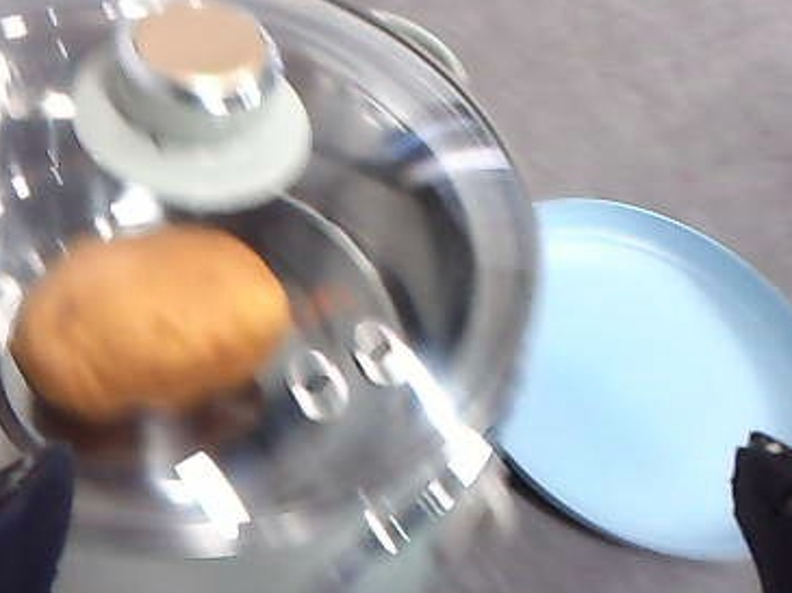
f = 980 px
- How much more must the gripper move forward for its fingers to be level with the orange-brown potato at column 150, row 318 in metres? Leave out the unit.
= 0.19
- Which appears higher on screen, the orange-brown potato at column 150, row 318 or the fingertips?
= the orange-brown potato at column 150, row 318
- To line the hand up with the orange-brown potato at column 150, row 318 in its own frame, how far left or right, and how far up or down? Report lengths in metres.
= left by 0.09; down by 0.06
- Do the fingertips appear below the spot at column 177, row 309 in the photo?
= yes
